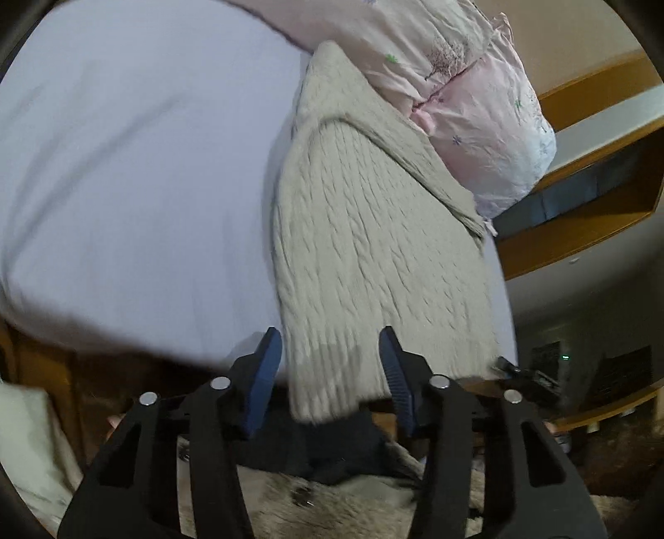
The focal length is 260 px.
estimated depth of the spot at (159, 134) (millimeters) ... 119
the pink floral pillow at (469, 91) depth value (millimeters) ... 395
